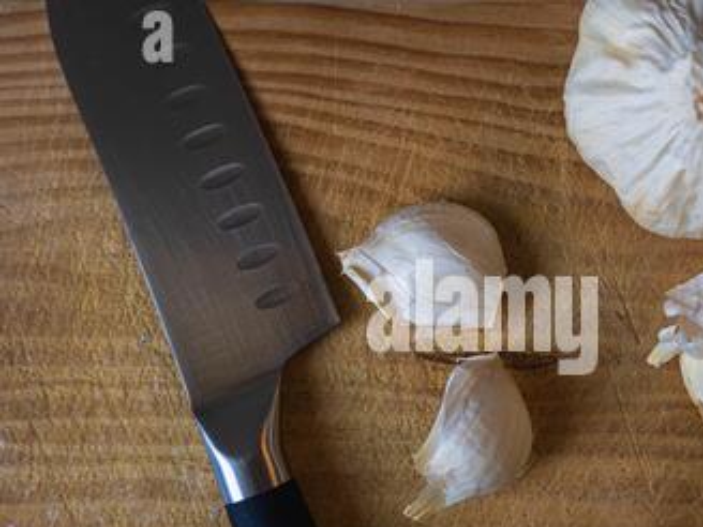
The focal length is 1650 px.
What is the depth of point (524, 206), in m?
0.315
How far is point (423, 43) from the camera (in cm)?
31.4
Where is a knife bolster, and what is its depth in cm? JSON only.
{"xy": [245, 440], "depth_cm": 30.4}
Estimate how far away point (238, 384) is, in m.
0.306
